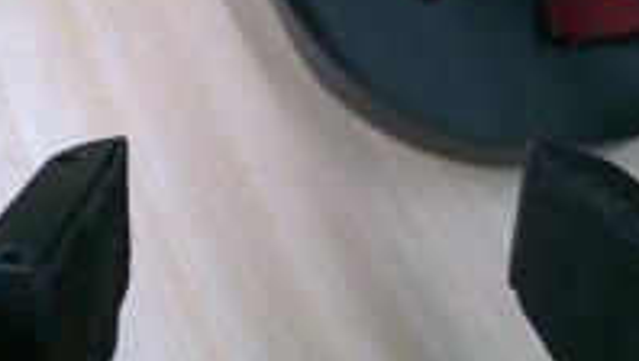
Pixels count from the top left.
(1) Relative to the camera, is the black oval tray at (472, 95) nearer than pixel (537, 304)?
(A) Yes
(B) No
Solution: (B)
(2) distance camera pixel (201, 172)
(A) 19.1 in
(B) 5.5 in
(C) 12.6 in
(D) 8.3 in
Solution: (D)
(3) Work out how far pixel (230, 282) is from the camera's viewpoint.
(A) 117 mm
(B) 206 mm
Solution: (B)
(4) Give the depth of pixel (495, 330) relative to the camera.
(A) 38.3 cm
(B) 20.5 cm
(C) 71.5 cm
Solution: (B)
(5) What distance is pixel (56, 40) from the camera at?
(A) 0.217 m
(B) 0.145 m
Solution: (A)
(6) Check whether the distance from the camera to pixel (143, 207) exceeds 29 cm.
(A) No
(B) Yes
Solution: (A)
